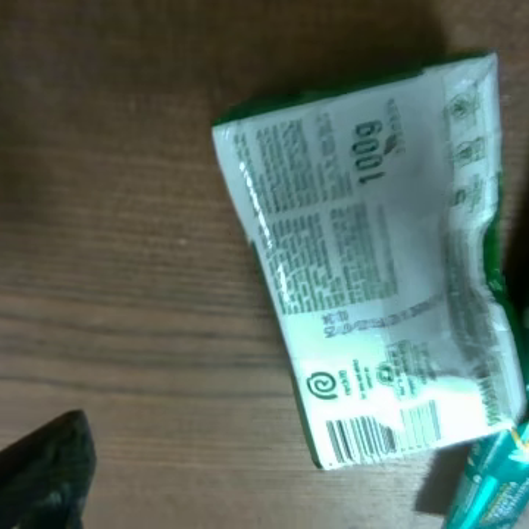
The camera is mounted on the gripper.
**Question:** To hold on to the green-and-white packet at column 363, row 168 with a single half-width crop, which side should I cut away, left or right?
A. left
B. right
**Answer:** A

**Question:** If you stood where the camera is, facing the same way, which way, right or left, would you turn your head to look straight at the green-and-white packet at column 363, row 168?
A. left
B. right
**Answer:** B

